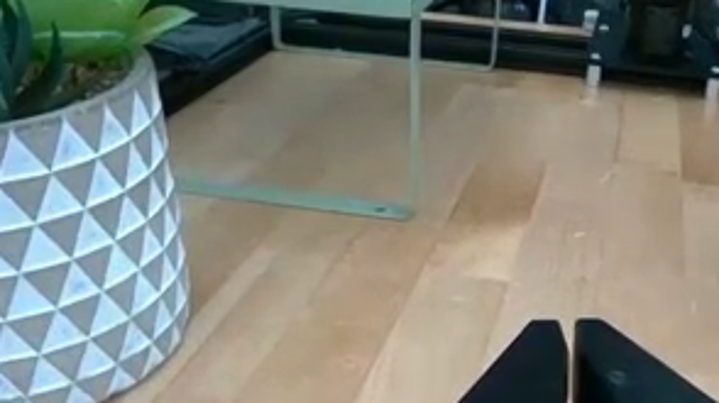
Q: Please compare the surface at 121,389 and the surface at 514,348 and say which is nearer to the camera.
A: The surface at 514,348
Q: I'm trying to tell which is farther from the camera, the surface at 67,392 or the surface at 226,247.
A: The surface at 226,247
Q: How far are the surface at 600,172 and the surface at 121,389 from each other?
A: 0.331 metres
